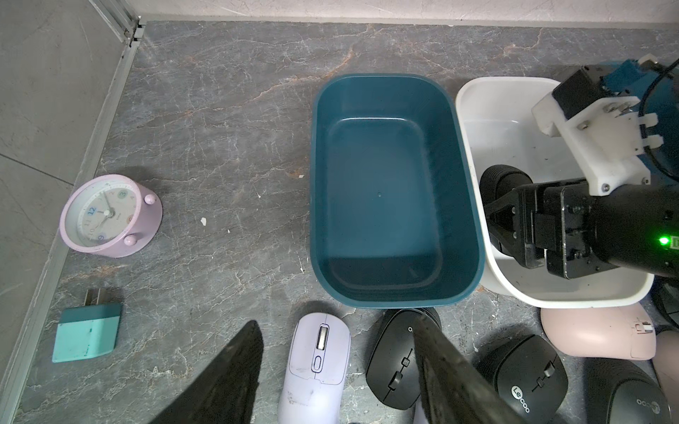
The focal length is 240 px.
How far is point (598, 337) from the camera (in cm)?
23.5
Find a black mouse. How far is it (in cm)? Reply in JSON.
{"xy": [392, 376], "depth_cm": 22.5}
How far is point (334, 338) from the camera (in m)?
0.232
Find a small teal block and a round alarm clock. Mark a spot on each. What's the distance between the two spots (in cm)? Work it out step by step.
Small teal block: pixel (88, 324), depth ≈ 23.0 cm
Round alarm clock: pixel (111, 214), depth ≈ 26.6 cm
Gap in the image plane ≈ 9.9 cm
Depth gap = 26.6 − 23.0 = 3.6 cm
Total distance = √(gap in the image plane² + depth gap²) = √(9.9² + 3.6²) = 10.5 cm
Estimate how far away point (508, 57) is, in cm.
39.2
